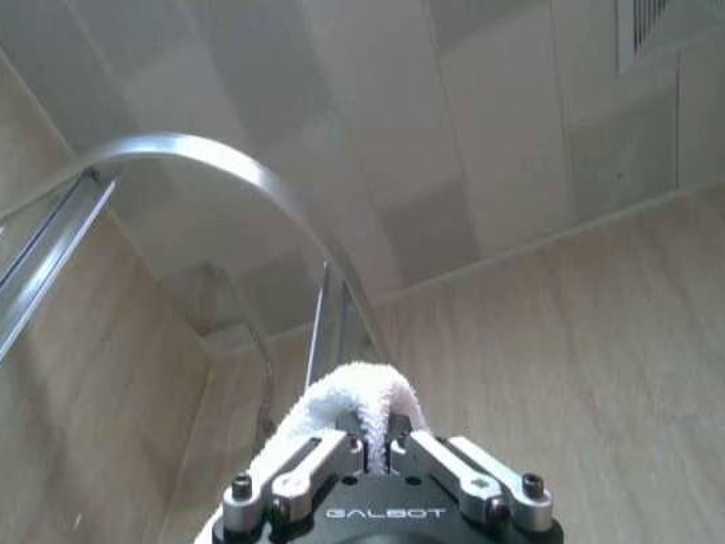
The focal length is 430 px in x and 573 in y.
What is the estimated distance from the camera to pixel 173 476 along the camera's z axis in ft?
5.12

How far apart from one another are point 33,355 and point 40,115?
1.955 feet

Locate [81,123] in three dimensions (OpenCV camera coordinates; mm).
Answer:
(-912, -362, 1386)

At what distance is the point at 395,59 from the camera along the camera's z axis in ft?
4.12

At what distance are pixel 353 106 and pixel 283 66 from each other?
0.736 ft

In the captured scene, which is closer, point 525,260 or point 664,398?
point 664,398

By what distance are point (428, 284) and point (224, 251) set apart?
757 millimetres

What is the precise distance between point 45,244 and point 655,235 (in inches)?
63.98

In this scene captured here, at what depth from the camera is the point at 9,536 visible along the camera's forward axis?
1039 mm

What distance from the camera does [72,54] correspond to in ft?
4.20

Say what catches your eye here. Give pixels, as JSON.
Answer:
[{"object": "towel", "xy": [352, 399]}]

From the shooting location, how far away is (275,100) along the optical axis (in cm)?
132.4

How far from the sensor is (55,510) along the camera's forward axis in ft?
3.78

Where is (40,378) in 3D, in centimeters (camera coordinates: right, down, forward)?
(-91.0, 22.4, 118.9)

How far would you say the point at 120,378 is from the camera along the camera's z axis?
1438 millimetres

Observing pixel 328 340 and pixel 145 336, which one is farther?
pixel 145 336

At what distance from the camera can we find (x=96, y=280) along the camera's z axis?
1.42 m
